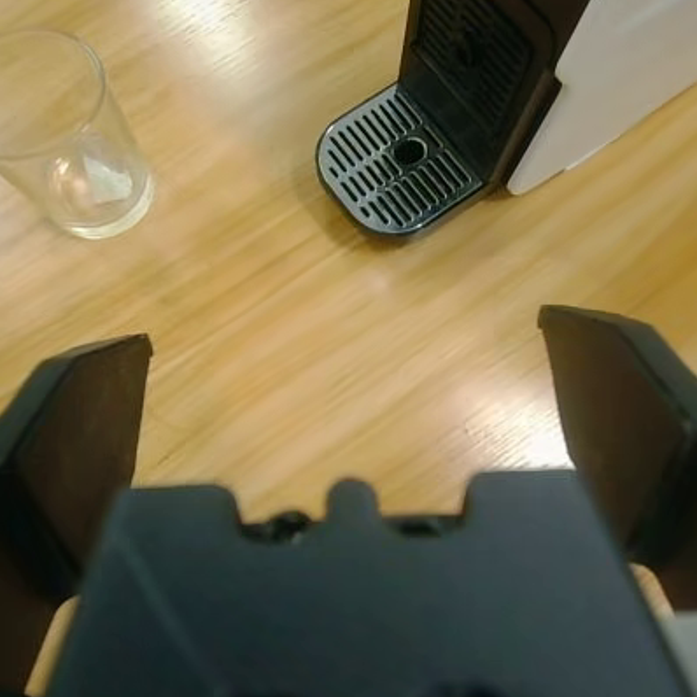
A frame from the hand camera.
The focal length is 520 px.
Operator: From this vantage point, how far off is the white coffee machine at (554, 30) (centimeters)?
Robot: 19.7 centimeters
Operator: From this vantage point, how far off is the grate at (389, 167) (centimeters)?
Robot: 29.8 centimeters
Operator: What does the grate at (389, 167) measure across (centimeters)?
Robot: 7.0 centimeters
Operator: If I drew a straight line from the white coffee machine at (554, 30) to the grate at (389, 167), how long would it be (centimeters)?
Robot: 11.4 centimeters
